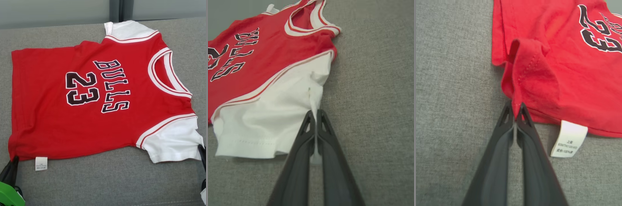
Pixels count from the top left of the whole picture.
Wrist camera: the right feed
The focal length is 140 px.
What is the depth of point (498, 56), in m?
0.136
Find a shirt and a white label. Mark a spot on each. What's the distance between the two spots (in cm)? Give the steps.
Shirt: at (585, 94), depth ≈ 15.3 cm
White label: at (569, 138), depth ≈ 11.5 cm
Difference in the image plane ≈ 5.1 cm
Depth difference = 15.3 − 11.5 = 3.8 cm
Distance = √(difference in the image plane² + depth difference²) = √(5.1² + 3.8²) = 6.4 cm
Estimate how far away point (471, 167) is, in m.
0.095
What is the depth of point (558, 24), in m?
0.192
